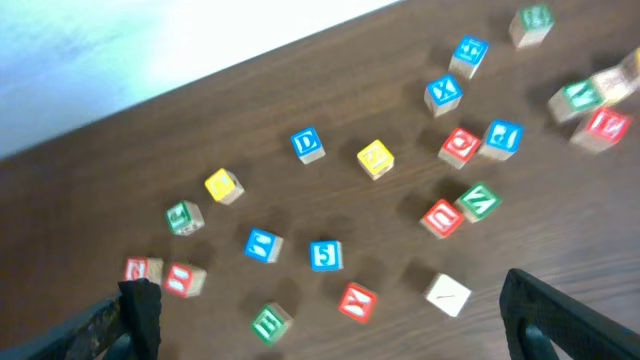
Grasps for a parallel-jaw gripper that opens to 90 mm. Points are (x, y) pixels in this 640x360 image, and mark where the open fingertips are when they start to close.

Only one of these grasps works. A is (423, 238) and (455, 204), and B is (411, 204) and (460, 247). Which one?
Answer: B

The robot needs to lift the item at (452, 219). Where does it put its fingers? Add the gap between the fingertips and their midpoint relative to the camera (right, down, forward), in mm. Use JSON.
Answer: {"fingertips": [[413, 201], [464, 245]], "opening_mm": 70, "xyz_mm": [130, 47, 358]}

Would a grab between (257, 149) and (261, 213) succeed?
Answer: No

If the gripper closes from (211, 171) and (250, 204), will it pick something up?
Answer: Yes

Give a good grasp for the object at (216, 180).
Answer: [[213, 201], [245, 175]]

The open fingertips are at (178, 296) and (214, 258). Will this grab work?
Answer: Yes

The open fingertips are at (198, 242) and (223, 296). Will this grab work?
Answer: No

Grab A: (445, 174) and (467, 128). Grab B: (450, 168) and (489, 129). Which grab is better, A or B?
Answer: A

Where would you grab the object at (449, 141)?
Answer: [[437, 139], [477, 163]]

